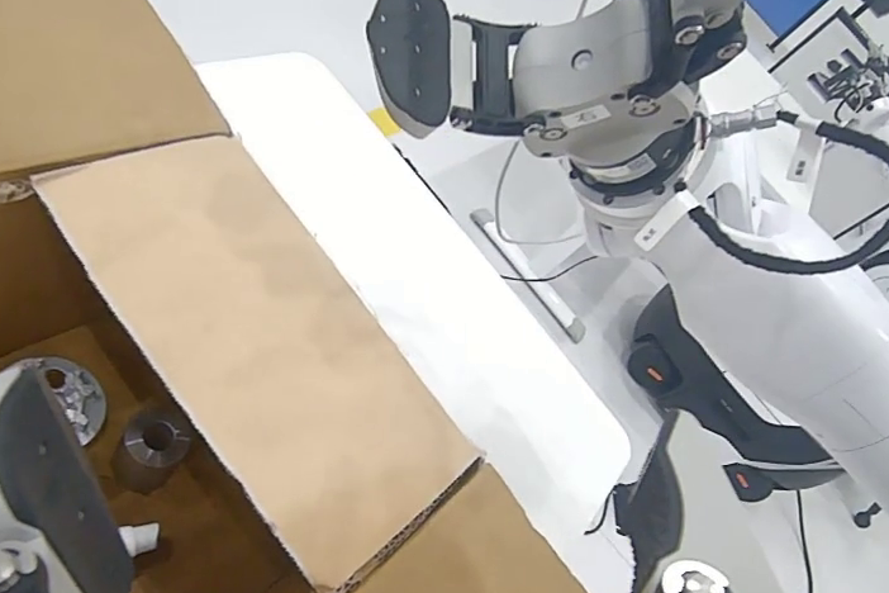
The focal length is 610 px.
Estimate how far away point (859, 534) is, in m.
2.161
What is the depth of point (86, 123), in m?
0.289
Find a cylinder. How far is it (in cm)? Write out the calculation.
Location: (155, 446)
Endpoints: (120, 438), (181, 462)
Apparent span = √((181 − 120)² + (462 − 438)²) = 66 px
Physical span ≈ 3.6 cm
Depth = focal length × physical span ÷ apparent span = 610 × 3.6 ÷ 66 = 33.3 cm
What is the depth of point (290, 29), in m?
1.867
